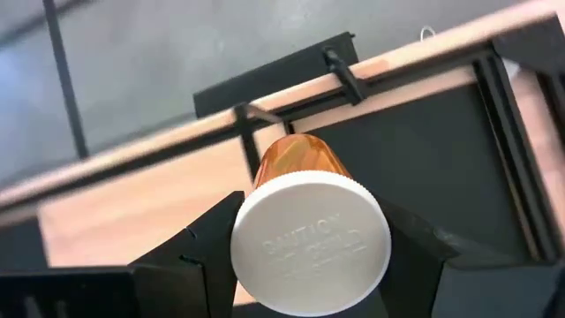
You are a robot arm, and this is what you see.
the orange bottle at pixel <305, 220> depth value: 8 centimeters
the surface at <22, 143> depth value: 166 centimeters
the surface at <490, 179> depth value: 32 centimeters
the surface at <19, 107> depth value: 167 centimeters
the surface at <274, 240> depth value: 8 centimeters
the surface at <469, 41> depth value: 32 centimeters
